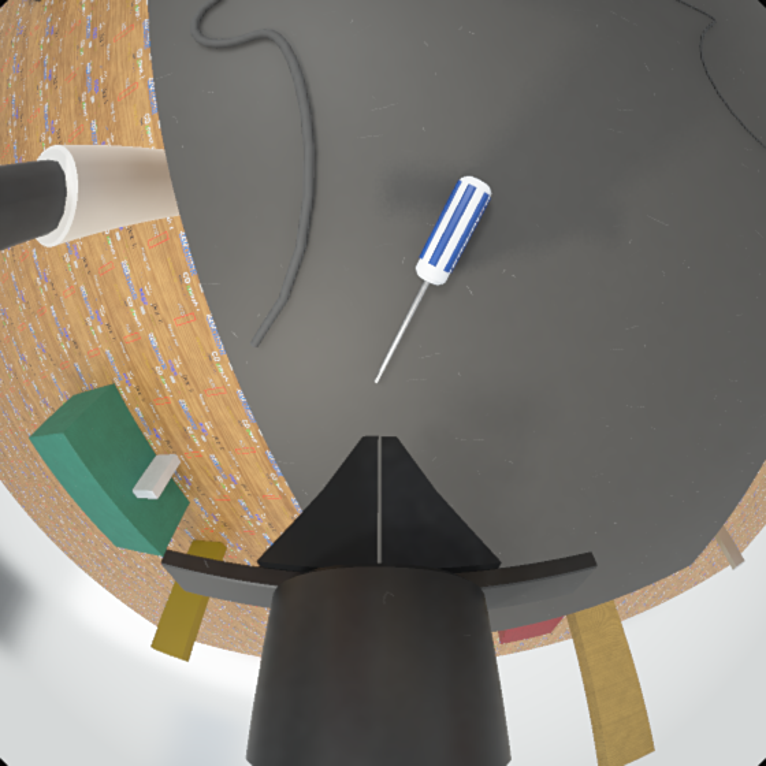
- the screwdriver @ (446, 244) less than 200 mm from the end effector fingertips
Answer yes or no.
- Yes.
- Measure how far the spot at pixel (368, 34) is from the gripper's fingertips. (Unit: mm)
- 235 mm.
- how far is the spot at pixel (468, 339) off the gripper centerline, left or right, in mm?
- Right 62 mm.
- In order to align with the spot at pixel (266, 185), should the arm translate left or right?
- Left.
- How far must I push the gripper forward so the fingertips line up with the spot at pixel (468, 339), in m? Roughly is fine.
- 0.10 m.
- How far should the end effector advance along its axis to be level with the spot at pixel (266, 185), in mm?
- 107 mm.
